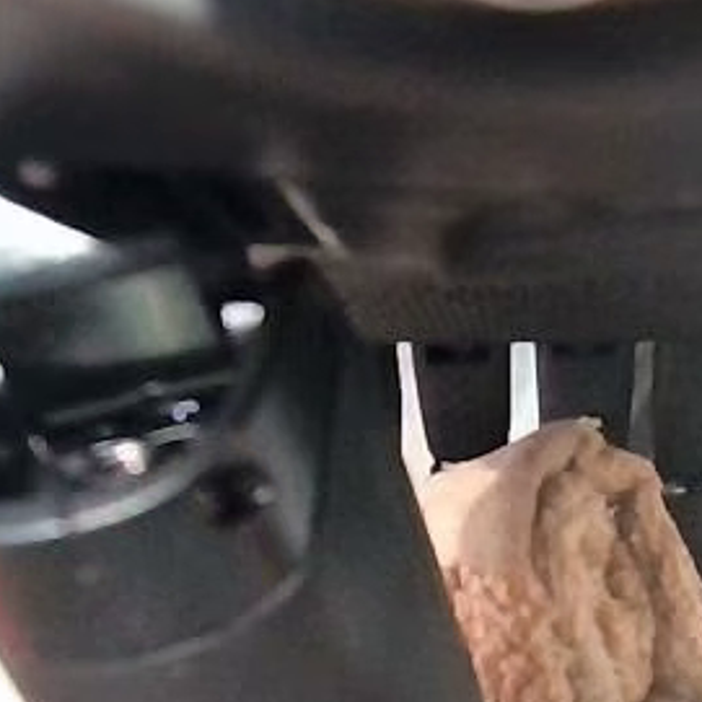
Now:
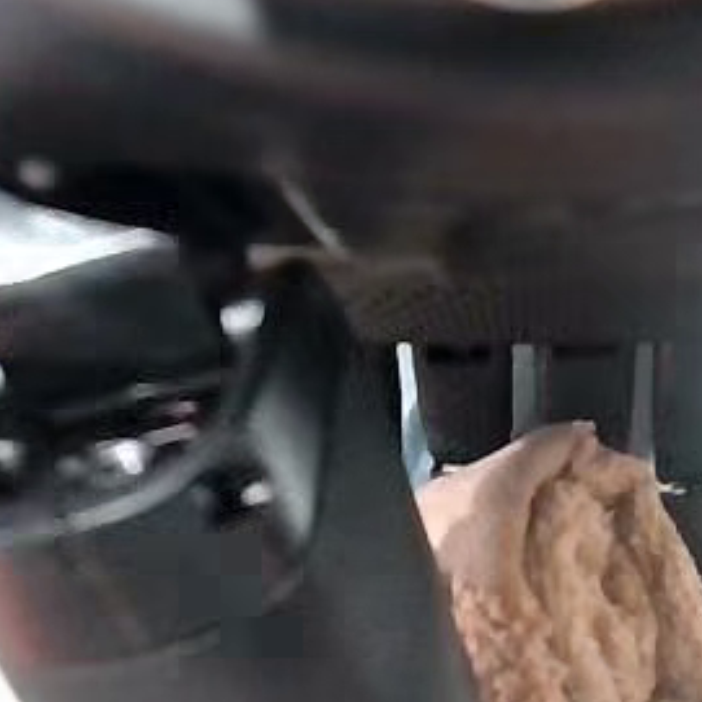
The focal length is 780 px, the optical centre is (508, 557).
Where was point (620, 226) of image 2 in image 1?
on the gripper
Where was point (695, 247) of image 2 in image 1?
on the gripper
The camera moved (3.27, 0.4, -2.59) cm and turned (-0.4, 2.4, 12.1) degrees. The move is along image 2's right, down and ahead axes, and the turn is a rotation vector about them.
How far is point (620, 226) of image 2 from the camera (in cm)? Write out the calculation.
Same point in image 1: it moves with the camera, so can't triangulate
Depth ≈ 6.1 cm
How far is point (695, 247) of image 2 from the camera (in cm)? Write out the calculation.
Same point in image 1: it moves with the camera, so can't triangulate
Depth ≈ 6.3 cm
